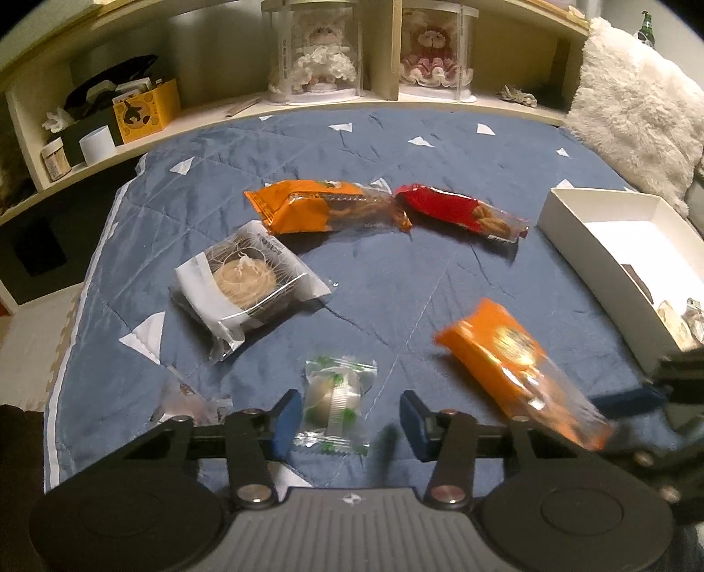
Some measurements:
> How much distance lies between the point at (153, 203) and the point at (398, 200), point to point (cm)? Tell me briefly.
26.0 centimeters or so.
> Point to the white-wrapped pastry. Don't guess: give 'none' if it isn't shown.
(251, 281)
> Point to a blue quilt. Don't guess: give 'none' if it isn't shown.
(396, 144)
> Any open white box in view?
yes
